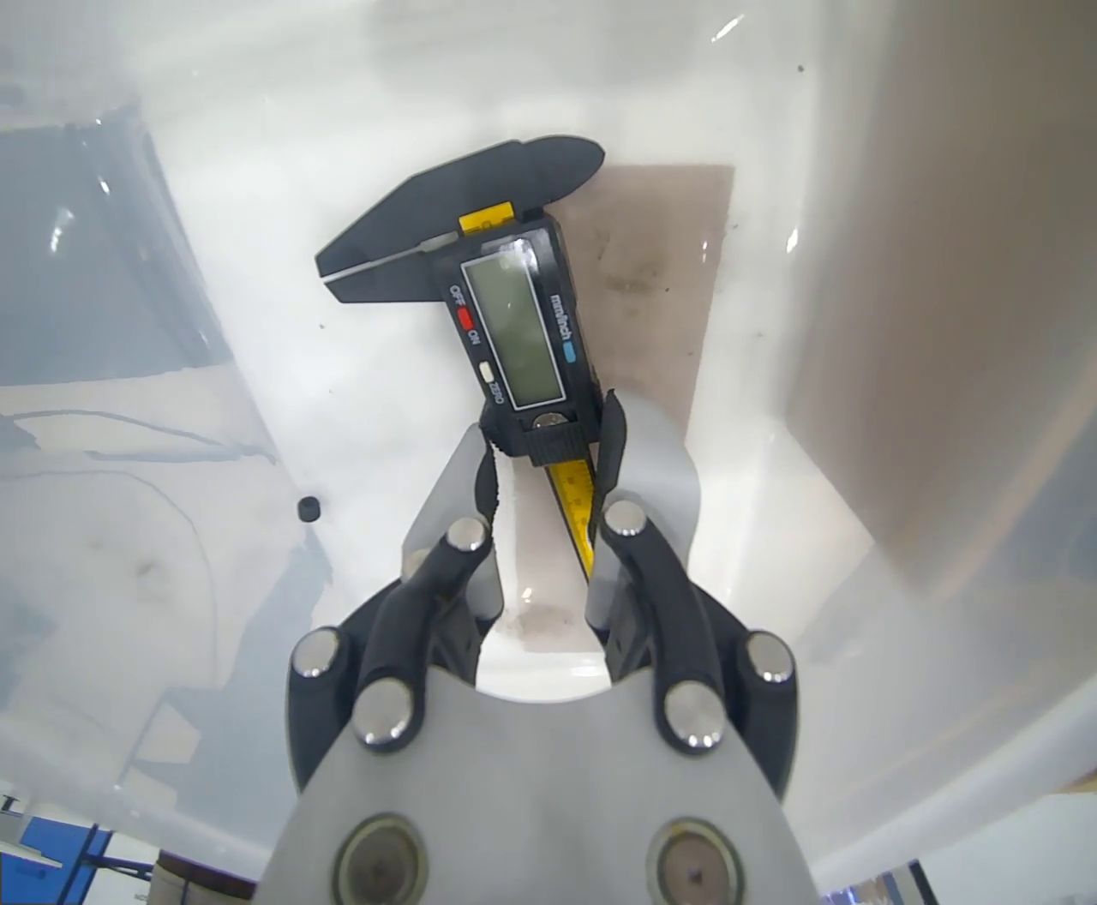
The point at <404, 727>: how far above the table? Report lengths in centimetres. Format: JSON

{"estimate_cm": 8.8}

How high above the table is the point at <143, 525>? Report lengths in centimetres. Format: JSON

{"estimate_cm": 3.8}

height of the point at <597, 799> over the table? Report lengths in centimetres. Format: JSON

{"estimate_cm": 9.5}

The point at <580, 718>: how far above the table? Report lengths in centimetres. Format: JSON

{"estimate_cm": 8.6}

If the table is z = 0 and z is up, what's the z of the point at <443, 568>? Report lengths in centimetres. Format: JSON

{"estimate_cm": 5.9}

